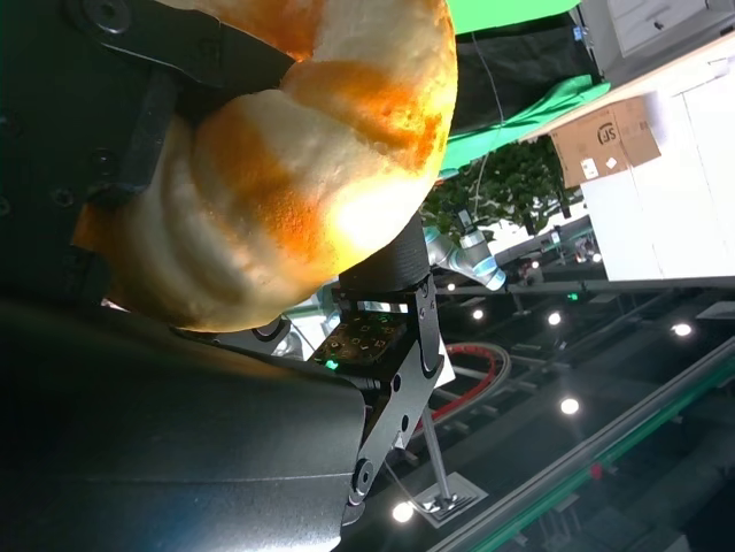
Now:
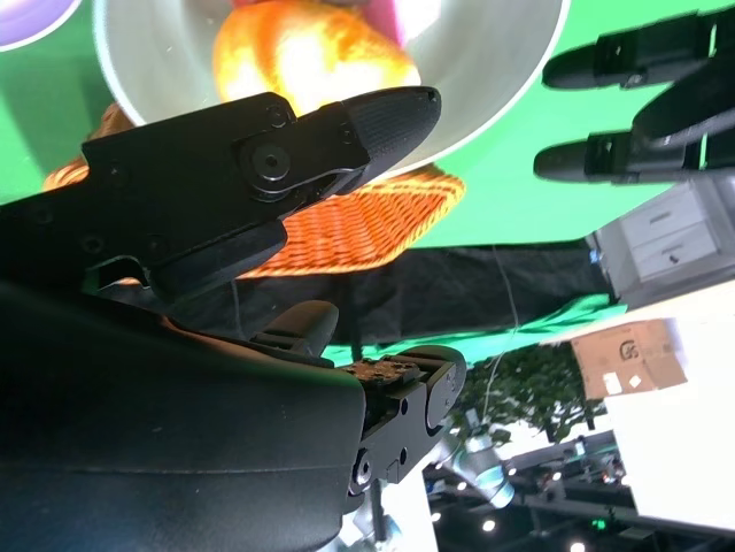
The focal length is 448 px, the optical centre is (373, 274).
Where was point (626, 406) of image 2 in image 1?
[603, 188]
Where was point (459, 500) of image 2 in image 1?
[451, 299]
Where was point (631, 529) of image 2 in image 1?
[599, 296]
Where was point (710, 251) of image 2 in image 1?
[697, 9]
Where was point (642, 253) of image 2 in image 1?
[625, 23]
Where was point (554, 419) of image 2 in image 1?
[532, 213]
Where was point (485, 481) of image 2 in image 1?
[480, 270]
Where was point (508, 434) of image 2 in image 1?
[491, 233]
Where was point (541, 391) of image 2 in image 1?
[520, 189]
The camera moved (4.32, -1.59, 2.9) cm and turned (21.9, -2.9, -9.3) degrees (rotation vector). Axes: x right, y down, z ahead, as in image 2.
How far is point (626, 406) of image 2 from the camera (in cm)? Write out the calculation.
Same point in image 1: (603, 188)
Lens distortion: small
Without the rotation = (603, 188) rotated by (-21.9, 2.9, 9.3) degrees = (634, 403)
Disparity in x = 634 - 626 = 8 px, too small to triangulate
Depth ≈ 229.7 cm
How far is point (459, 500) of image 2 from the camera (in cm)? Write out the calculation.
Same point in image 1: (451, 299)
Lens distortion: small
Without the rotation = (451, 299) rotated by (-21.9, 2.9, 9.3) degrees = (464, 501)
Disparity in x = 464 - 459 = 5 px, too small to triangulate
Depth ≈ 466.0 cm
